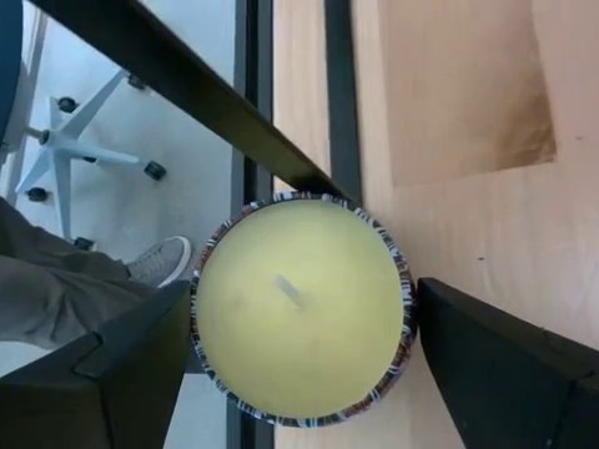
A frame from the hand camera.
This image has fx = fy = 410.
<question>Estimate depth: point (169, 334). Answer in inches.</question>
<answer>3.2 inches</answer>
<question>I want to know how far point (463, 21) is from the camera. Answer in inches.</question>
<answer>4.9 inches</answer>
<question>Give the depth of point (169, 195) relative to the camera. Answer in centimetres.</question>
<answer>114.8 centimetres</answer>
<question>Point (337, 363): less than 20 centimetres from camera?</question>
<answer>yes</answer>
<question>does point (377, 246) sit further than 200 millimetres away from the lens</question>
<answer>no</answer>
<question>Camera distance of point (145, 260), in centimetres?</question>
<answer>113.5 centimetres</answer>
